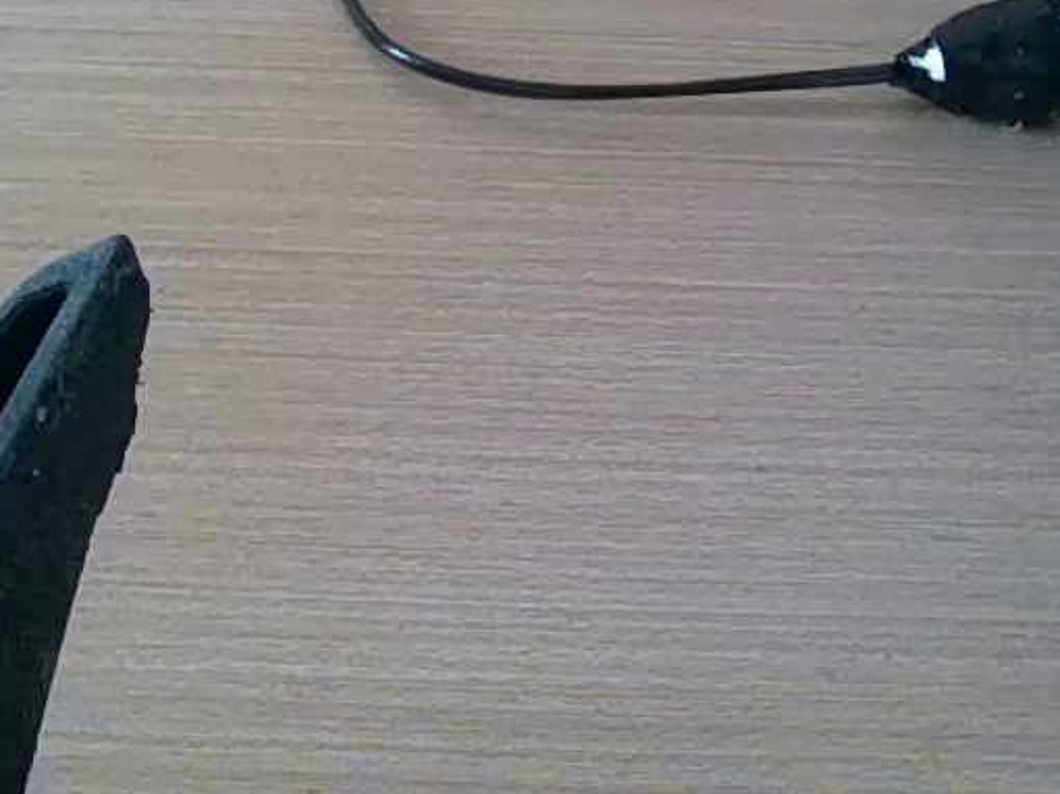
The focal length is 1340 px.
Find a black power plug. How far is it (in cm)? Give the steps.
Position in the image: (1007, 65)
Edge pixels: (998, 0), (1027, 125)
Size in pixels = √((1027 - 998)² + (125 - 0)²) = 128 px
Actual size ≈ 3.2 cm
Depth = focal length × actual size / size in pixels = 1340 × 3.2 / 128 = 33.5 cm
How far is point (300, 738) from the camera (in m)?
0.247
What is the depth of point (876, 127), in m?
0.340
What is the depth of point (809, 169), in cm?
33.1
